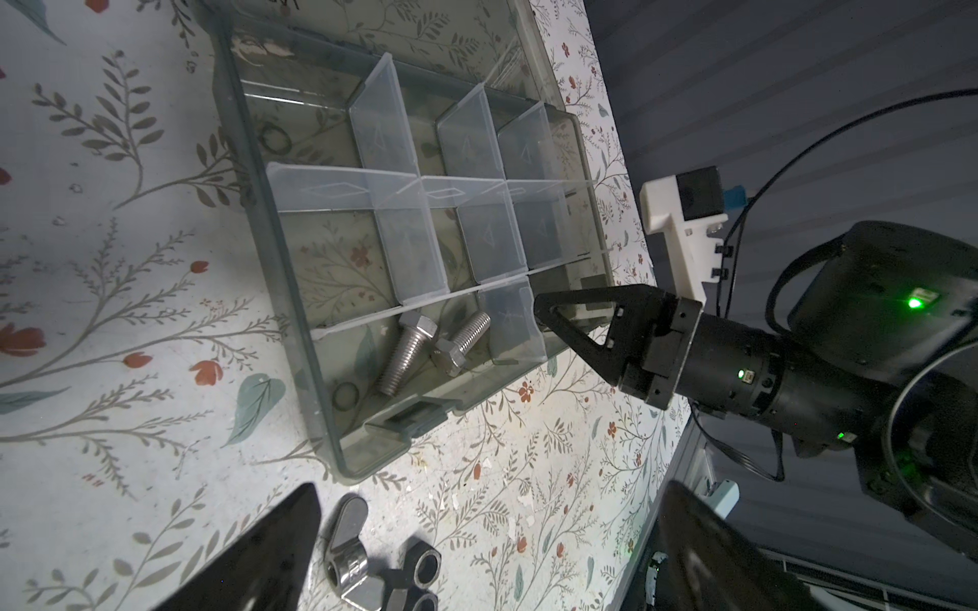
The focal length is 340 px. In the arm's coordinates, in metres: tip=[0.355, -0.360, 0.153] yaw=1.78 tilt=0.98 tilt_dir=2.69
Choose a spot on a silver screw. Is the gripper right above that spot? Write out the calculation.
Silver screw: pixel (419, 325)
Going straight down, the gripper lands at: (350, 462)
Error right in the picture ≈ 0.043 m
Error up in the picture ≈ 0.068 m
Picture right, in the arm's axes = (cos(yaw), sin(yaw)) = (cos(1.78), sin(1.78)) = (-0.208, 0.978)
Picture up, in the arm's axes = (-sin(yaw), cos(yaw)) = (-0.978, -0.208)
Move = error right · picture right + error up · picture up = 0.043 · (-0.208, 0.978) + 0.068 · (-0.978, -0.208) = (-0.075, 0.028) m
Target = tip + move = (0.355, -0.360) + (-0.075, 0.028) = (0.280, -0.332) m
Length of the move = √((-0.075)² + 0.028²) = 0.080 m
Lined up (within 0.02 m)? 0.080 ≥ 0.02, so no
